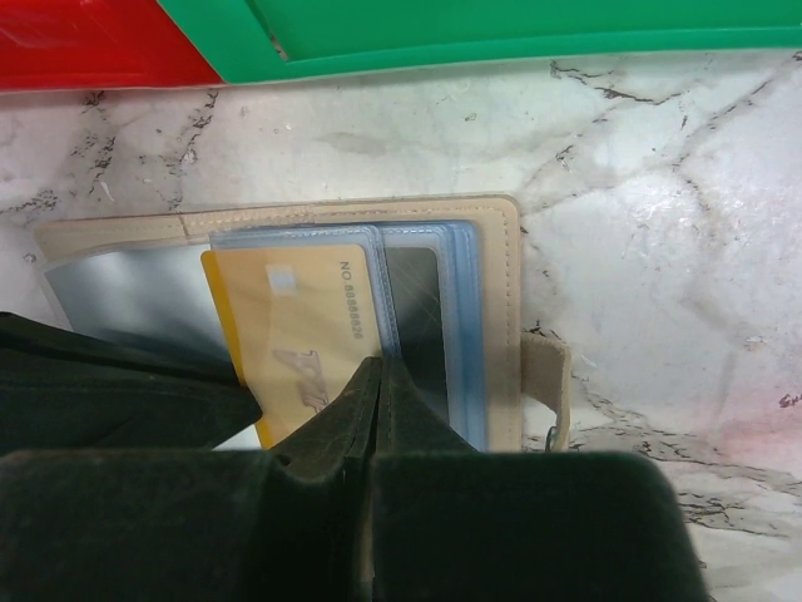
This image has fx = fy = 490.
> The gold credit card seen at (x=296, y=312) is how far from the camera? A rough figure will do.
0.15 metres
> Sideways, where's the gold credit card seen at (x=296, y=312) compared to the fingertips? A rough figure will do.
Left: 0.03 metres
